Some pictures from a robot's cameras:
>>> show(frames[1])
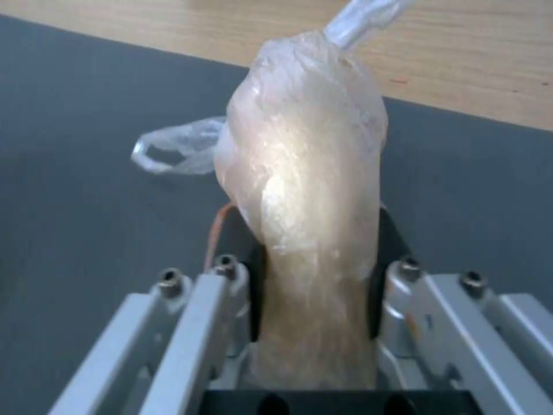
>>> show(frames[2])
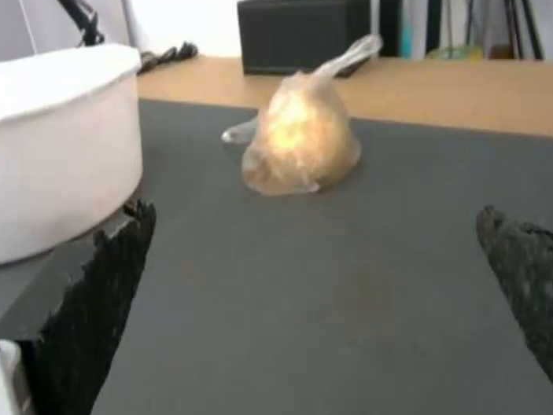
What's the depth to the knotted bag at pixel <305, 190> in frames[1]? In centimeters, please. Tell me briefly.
9.5 centimetres.
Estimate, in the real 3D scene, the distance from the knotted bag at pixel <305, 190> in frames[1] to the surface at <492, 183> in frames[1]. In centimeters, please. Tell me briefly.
It's about 13.9 centimetres.
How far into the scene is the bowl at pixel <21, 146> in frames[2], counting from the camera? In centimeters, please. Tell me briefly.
It's 27.5 centimetres away.
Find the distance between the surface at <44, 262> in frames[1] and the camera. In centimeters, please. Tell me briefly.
It's roughly 15.5 centimetres from the lens.
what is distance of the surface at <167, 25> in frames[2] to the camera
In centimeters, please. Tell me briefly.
Roughly 93.1 centimetres from the viewpoint.
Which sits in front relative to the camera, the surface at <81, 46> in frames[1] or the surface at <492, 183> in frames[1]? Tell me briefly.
Closer: the surface at <492, 183> in frames[1]
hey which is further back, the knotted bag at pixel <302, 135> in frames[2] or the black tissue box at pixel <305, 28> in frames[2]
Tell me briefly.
The black tissue box.
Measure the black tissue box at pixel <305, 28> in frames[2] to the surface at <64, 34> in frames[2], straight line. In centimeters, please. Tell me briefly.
77.0 centimetres
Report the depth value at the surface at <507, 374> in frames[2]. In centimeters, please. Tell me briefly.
19.9 centimetres, roughly.
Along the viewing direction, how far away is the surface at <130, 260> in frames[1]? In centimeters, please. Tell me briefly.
Close to 15.3 centimetres.
